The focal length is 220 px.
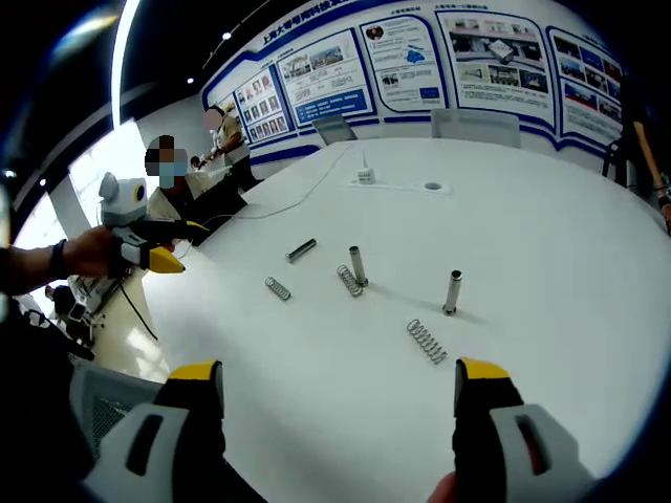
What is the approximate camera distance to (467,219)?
33.6 centimetres

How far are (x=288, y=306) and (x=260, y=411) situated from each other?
0.144m

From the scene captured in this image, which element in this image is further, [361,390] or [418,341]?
[418,341]

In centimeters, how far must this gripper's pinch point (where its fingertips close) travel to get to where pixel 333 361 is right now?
9.7

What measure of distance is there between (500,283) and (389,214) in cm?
24.0

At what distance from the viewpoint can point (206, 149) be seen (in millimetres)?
3516

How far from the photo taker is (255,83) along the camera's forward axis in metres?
2.266

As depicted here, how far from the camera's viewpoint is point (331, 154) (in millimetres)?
909

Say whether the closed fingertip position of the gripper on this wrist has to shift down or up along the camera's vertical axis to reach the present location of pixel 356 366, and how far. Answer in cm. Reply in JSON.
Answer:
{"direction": "down", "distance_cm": 4.4}

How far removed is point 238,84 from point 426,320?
13.029 feet

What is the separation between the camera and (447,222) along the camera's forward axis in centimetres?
34.2

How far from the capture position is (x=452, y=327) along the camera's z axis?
0.204 meters

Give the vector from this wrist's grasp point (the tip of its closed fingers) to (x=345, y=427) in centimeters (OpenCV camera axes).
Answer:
(0.1, 8.7, 2.9)

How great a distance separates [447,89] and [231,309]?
2195 mm

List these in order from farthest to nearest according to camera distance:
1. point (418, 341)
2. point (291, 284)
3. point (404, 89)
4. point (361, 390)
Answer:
1. point (404, 89)
2. point (291, 284)
3. point (418, 341)
4. point (361, 390)

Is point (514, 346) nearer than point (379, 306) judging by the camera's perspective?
Yes

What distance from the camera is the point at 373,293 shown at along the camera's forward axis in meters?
0.269

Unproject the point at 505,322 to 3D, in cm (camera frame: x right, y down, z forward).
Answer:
(18.1, 6.8, 18.4)

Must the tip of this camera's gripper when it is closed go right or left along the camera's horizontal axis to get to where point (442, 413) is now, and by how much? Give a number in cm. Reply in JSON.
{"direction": "right", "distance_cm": 8.5}

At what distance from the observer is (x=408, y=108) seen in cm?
168.7

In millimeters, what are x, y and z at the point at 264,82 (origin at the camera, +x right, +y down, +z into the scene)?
(-1051, -2480, 2200)

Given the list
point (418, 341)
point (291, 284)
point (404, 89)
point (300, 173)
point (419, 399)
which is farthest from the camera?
point (404, 89)

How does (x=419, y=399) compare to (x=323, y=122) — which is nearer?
(x=419, y=399)

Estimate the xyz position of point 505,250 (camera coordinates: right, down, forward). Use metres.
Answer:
(0.244, -0.013, 0.258)

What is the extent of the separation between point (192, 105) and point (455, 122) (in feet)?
16.090

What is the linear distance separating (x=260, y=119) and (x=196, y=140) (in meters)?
1.809

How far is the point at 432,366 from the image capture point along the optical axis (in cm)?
18.0
